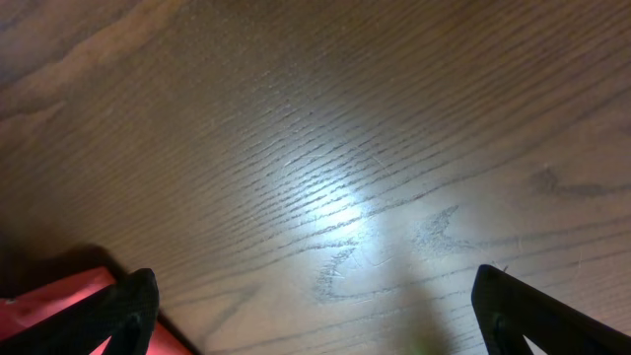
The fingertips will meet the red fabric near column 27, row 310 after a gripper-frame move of 20 cm to the left, 10 cm down and 9 cm forward.
